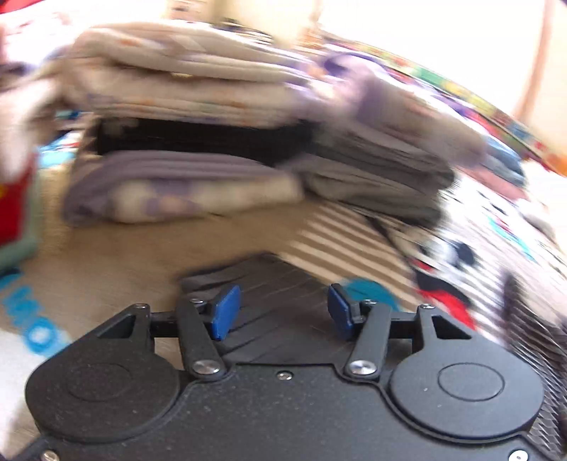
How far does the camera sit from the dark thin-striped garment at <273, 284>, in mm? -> 196
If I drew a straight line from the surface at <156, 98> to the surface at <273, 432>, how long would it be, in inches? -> 8.6
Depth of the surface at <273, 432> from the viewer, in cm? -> 4.0
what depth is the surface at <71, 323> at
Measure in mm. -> 123
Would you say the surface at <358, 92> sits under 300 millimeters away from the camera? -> Yes
